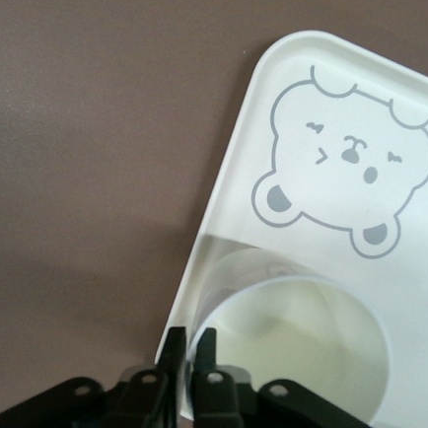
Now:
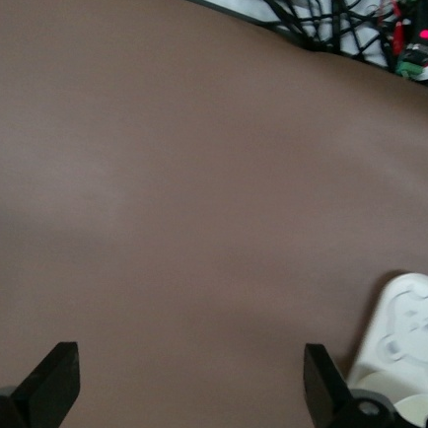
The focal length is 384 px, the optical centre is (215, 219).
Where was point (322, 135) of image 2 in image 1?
out of view
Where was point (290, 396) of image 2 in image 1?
[74, 306]
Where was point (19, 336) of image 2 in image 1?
out of view
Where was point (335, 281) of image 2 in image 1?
[155, 62]
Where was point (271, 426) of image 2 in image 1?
[40, 364]
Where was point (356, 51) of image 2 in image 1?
out of view
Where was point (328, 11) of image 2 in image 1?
out of view
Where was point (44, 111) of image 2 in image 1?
out of view
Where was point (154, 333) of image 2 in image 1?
out of view
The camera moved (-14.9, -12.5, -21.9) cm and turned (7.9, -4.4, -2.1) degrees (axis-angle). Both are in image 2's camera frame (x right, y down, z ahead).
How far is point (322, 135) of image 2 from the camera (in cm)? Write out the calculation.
Same point in image 1: out of view, so can't triangulate
Depth by eye: about 43.1 cm
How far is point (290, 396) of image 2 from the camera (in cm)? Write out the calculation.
Same point in image 1: (74, 306)
Lens distortion: small
Corrected for the turn = (74, 306) rotated by (-7.9, 4.4, 2.1) degrees = (98, 356)
Shift in x = 98 - 290 = -192 px
Pixels from centre = 98 - 215 = -117 px
Depth = (focal length * move right - pixels from centre * move ahead) / shift = (384 * (-14.9) - (-117) * (-21.9)) / (-192) = (-5721.6 - 2562.3) / (-192) = -8283.9 / (-192) = 43.1 cm
